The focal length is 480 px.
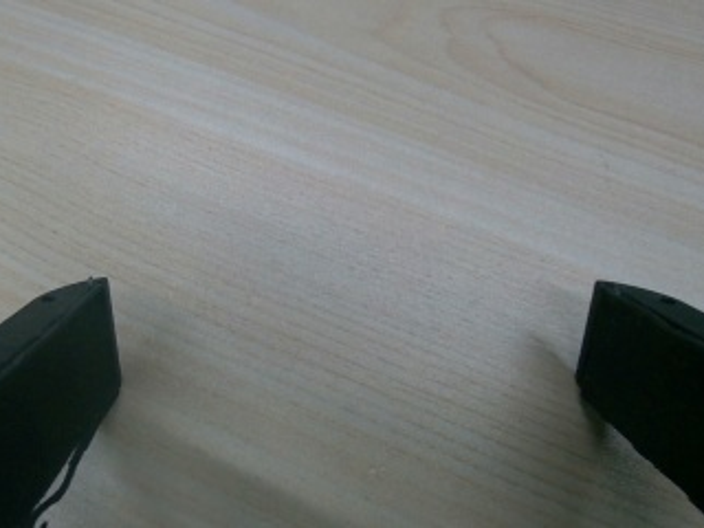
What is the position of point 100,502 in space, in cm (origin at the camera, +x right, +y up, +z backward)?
(-4.6, -4.4, -8.3)

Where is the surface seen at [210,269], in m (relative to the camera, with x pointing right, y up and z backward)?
(-0.032, -0.001, -0.105)

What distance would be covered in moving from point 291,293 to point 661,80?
0.394ft

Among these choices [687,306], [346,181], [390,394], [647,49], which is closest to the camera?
[687,306]

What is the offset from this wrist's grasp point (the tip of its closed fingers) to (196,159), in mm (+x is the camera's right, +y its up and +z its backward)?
(-36, 33, -4)

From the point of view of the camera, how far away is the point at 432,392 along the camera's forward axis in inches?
3.86

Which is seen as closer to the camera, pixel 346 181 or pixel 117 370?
pixel 117 370

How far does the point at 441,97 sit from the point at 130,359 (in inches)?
4.01

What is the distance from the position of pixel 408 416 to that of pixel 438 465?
0.01 meters

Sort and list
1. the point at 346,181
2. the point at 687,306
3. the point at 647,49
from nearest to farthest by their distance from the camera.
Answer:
the point at 687,306 → the point at 346,181 → the point at 647,49

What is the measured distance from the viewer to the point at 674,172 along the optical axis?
0.13 meters

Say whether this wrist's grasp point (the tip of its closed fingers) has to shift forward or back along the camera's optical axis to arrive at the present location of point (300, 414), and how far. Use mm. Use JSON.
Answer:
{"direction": "back", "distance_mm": 19}

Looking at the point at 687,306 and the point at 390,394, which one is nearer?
the point at 687,306

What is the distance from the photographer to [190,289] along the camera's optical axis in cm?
10.2

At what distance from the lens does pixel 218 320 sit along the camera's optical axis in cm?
10.0

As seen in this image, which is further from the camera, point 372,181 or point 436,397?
point 372,181

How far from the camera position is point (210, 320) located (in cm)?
10.0

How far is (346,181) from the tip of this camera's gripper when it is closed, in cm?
2.7

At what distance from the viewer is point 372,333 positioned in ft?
0.34

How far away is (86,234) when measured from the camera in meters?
0.10

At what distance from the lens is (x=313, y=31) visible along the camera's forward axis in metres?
0.14

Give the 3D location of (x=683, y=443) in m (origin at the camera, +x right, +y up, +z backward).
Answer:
(0.046, -0.025, -0.071)

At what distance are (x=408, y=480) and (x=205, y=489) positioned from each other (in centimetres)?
3.8

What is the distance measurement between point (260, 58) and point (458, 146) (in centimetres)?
6.0

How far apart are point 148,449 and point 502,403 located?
7.0 cm

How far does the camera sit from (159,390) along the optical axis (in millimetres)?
93

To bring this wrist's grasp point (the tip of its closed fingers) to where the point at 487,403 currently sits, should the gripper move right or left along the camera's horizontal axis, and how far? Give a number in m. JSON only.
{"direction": "right", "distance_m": 0.029}
